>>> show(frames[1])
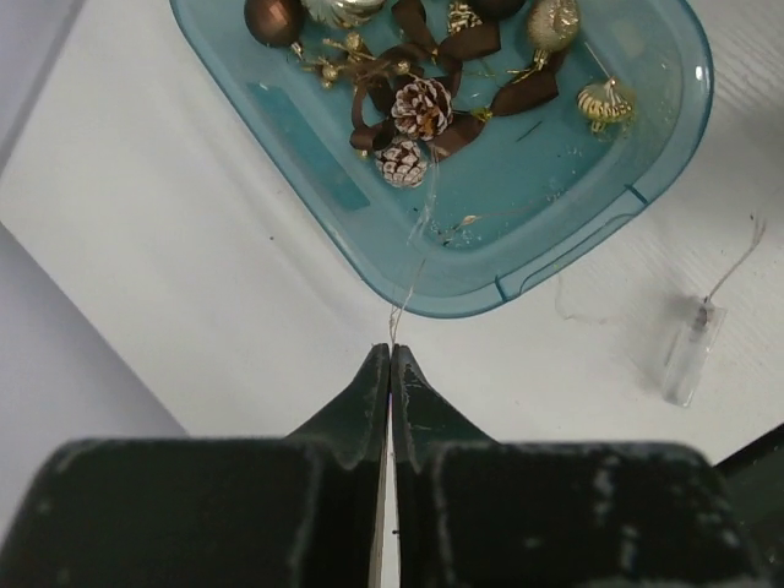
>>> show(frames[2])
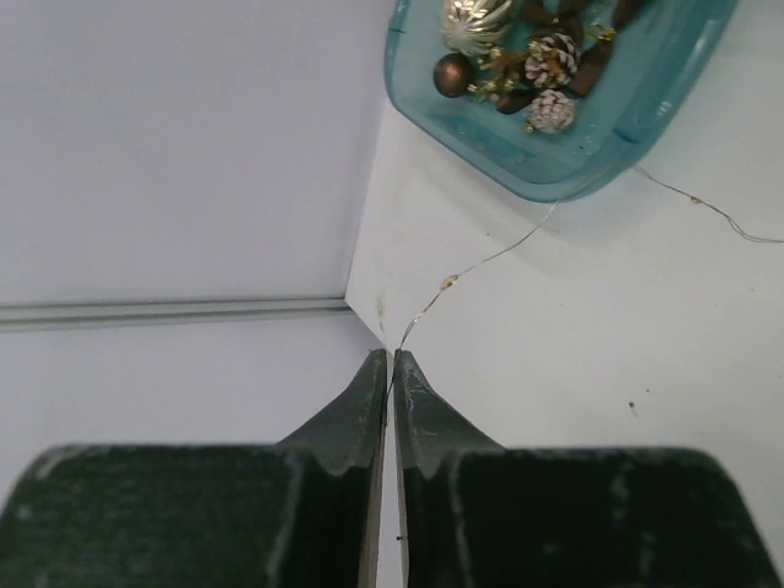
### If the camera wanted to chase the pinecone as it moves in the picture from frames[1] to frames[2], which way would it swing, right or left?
Right

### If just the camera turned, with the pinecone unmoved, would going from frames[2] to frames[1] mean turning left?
No

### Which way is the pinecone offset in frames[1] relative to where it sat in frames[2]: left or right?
Left

